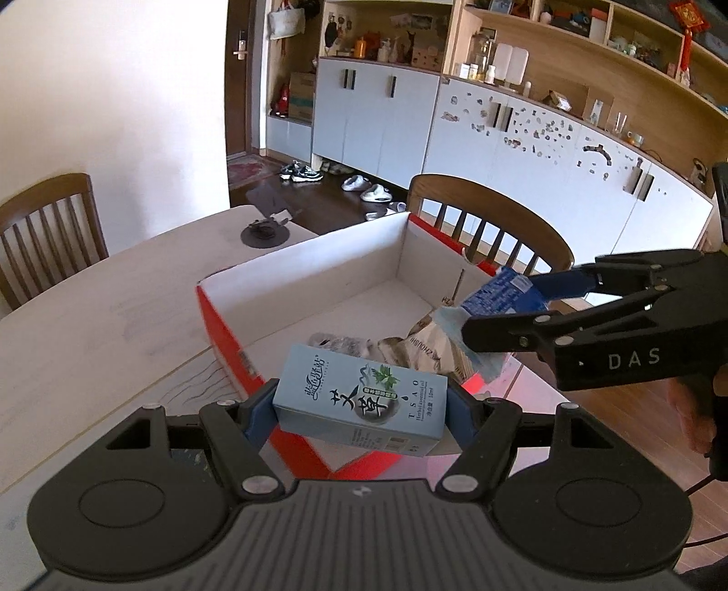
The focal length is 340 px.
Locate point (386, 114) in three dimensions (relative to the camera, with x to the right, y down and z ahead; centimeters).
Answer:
(15.7, -121.3, 194.7)

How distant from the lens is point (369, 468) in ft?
0.73

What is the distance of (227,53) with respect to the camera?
2.13 meters

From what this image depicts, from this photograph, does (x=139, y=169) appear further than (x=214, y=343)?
Yes

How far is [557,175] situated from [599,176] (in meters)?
0.24

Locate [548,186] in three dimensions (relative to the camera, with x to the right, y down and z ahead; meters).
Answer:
(0.984, -0.617, 1.534)

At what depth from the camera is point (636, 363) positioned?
8.7 cm

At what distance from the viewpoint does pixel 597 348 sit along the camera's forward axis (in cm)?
9.7

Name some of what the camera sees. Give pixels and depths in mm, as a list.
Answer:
- box (219, 318): 258 mm
- table (114, 309): 381 mm

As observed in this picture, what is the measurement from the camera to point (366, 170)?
90.30 inches

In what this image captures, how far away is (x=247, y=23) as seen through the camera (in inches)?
80.46

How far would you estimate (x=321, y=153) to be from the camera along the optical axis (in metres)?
2.48

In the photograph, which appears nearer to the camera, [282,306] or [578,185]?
[282,306]

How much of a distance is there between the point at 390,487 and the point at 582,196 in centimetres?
187.0

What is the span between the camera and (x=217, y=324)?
27.0cm

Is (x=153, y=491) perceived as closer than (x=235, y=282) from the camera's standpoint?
Yes

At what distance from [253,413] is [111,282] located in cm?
47.2

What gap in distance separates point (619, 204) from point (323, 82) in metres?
2.09
